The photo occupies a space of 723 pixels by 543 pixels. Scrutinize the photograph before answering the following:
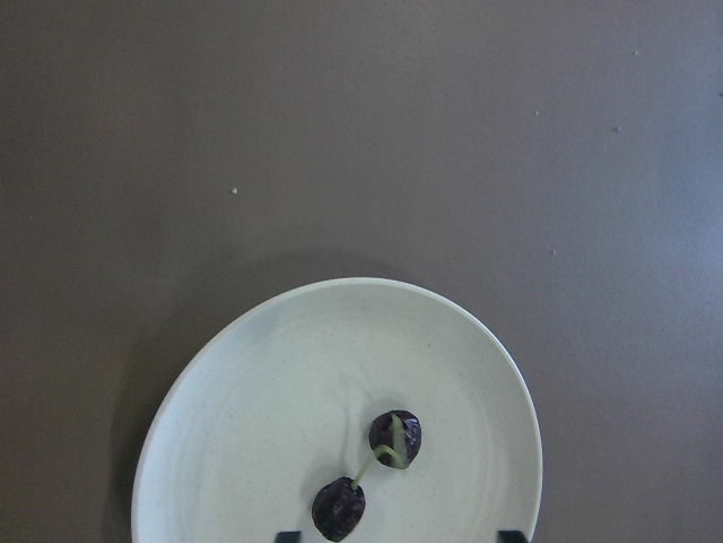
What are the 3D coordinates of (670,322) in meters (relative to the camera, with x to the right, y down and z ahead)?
(0.203, 0.032, 0.345)

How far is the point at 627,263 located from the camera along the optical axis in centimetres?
33.9

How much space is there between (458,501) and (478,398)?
0.058 meters

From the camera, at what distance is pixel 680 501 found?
339mm

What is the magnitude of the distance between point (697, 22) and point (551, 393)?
28.2cm

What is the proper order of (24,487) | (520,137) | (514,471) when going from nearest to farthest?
1. (24,487)
2. (514,471)
3. (520,137)

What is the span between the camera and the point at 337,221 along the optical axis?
287mm

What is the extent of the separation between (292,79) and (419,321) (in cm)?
14.7

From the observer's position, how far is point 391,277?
11.60 inches

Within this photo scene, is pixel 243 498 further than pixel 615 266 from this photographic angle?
No

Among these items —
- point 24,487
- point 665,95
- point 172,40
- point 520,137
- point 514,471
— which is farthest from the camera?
point 665,95

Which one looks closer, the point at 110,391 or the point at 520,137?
the point at 110,391

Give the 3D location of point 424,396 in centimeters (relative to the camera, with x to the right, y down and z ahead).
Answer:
(3.4, 6.7, 28.8)

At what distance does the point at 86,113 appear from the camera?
0.255 metres

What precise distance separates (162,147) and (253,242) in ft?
0.214

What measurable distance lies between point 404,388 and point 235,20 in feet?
0.709

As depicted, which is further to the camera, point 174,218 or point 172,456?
point 174,218

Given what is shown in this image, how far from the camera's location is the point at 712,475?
0.347 metres

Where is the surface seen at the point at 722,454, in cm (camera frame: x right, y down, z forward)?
(24.2, 12.0, 35.0)

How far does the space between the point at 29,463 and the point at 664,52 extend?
0.447 m

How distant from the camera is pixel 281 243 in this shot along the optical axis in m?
0.278

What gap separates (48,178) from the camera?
249mm

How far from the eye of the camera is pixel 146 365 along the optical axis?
0.842ft
